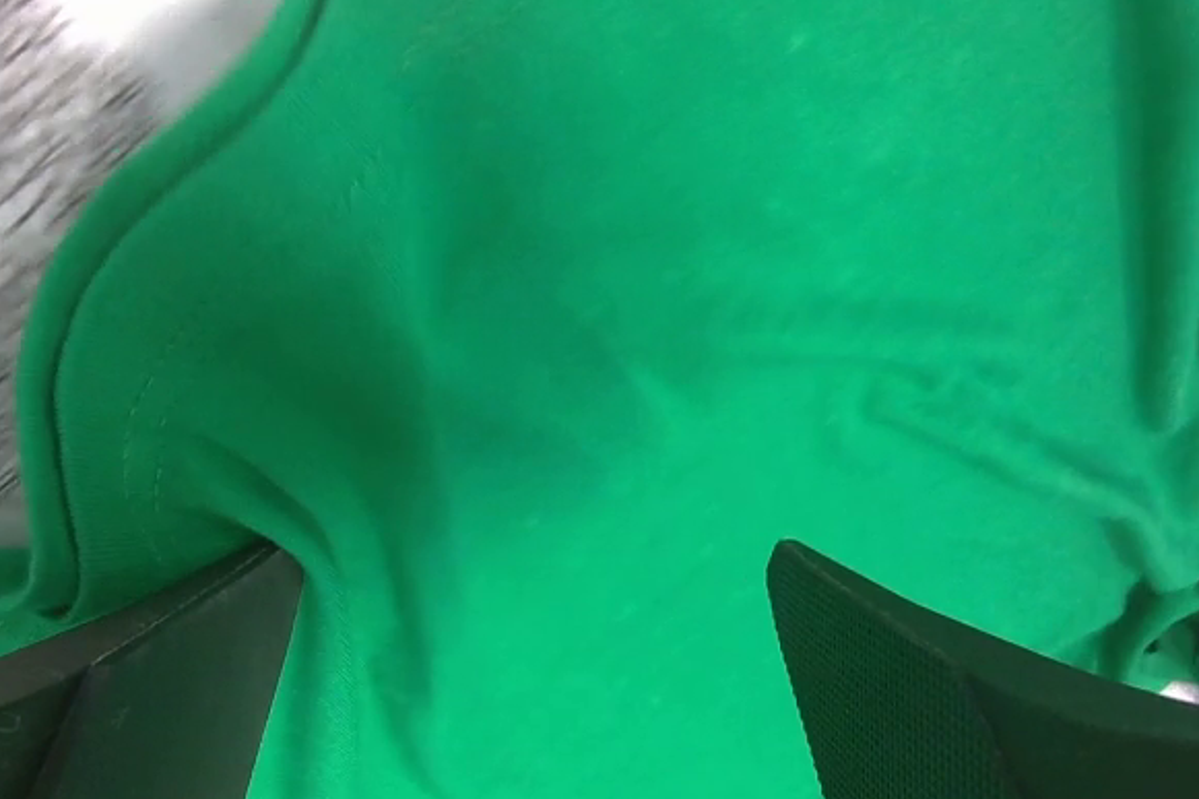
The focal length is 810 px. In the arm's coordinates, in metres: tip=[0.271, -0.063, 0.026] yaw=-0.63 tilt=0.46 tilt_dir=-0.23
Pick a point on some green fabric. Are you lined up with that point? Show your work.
Green fabric: at (560, 283)
Where the gripper would land: (502, 517)
Offset right in the picture ≈ 0.012 m
Offset up in the picture ≈ 0.046 m
Picture right, in the arm's axes = (cos(yaw), sin(yaw)) = (cos(-0.63), sin(-0.63)) = (0.808, -0.589)
Picture up, in the arm's axes = (-sin(yaw), cos(yaw)) = (0.589, 0.808)
Move = offset right · picture right + offset up · picture up = 0.012 · (0.808, -0.589) + 0.046 · (0.589, 0.808) = (0.037, 0.030) m
Target = tip + move = (0.271, -0.063) + (0.037, 0.030) = (0.308, -0.033) m
Distance to move = √(0.037² + 0.030²) = 0.048 m
Lined up (within 0.02 m)? 0.048 ≥ 0.02, so no
